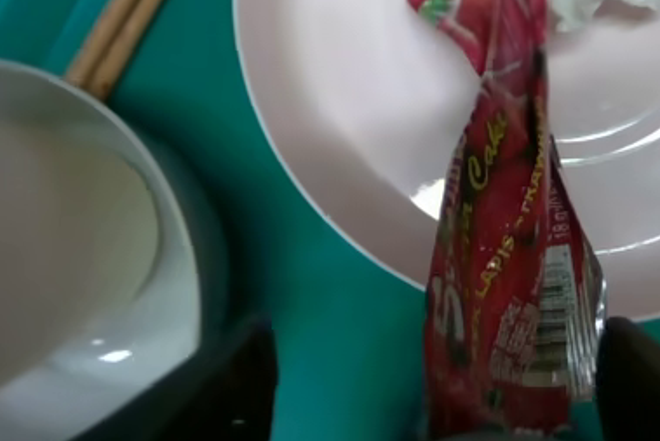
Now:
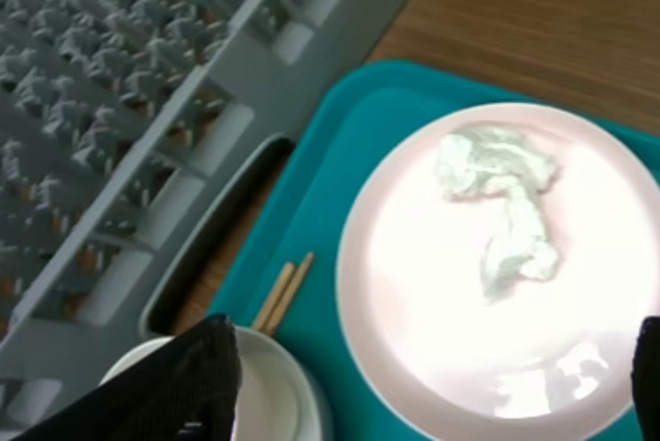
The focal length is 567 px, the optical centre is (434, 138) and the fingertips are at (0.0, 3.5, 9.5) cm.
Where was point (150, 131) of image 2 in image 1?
out of view
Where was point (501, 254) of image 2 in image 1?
out of view
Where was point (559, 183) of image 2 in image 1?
out of view
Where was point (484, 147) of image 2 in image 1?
out of view
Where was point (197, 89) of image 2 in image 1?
out of view
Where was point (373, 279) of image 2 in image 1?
[305, 2]
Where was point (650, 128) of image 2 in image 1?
out of view
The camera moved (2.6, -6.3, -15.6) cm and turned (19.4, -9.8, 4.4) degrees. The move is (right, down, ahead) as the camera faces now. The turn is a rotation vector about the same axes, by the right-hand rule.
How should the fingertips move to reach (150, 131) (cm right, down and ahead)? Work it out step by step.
Match in image 1: out of view, so can't triangulate
Depth: about 30.9 cm
Right of the camera = (x - centre x) * depth / focal length = (150 - 434) * 30.9 / 567 = -15.5 cm
Down from the camera = (y - centre y) * depth / focal length = (131 - 138) * 30.9 / 567 = -0.4 cm
From the fingertips = (right, down, depth) - fingertips = (-15.5, -0.4, 30.9) - (0.0, 3.5, 9.5) = (-15.5, -3.9, 21.4) cm
Between the fingers? no
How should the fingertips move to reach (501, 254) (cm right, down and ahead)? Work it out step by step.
Match in image 1: out of view, so can't triangulate
Depth: about 30.6 cm
Right of the camera = (x - centre x) * depth / focal length = (501 - 434) * 30.6 / 567 = 3.6 cm
Down from the camera = (y - centre y) * depth / focal length = (254 - 138) * 30.6 / 567 = 6.3 cm
From the fingertips = (right, down, depth) - fingertips = (3.6, 6.3, 30.6) - (0.0, 3.5, 9.5) = (3.6, 2.8, 21.1) cm
Between the fingers? no
